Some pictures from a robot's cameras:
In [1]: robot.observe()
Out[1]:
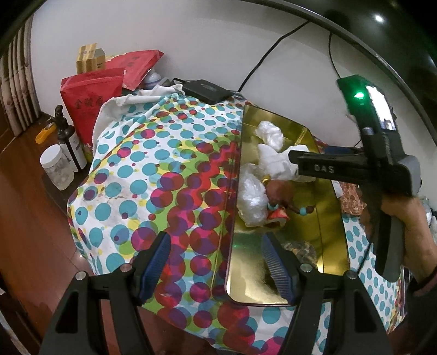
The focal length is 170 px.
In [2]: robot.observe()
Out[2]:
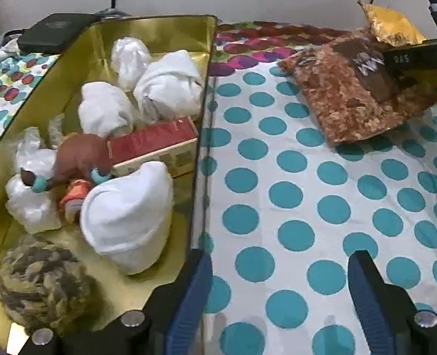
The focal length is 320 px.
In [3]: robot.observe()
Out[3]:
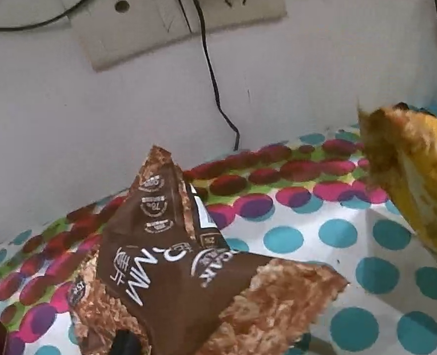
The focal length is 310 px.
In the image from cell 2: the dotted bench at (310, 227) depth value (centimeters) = 20.7
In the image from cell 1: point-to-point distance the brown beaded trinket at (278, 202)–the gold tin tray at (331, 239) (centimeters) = 10.0
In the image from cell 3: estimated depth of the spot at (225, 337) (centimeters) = 8.4
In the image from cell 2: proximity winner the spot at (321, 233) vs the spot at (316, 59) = spot at (321, 233)
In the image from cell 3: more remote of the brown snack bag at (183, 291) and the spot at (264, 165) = spot at (264, 165)
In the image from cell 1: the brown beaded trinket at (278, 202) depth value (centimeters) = 19.6
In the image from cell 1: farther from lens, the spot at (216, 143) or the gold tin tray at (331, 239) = spot at (216, 143)
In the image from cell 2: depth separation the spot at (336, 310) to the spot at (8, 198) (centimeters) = 3.9
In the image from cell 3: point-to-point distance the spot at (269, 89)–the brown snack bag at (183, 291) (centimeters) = 21.9
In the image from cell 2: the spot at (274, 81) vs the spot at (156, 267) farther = spot at (274, 81)
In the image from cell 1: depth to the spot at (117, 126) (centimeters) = 28.6
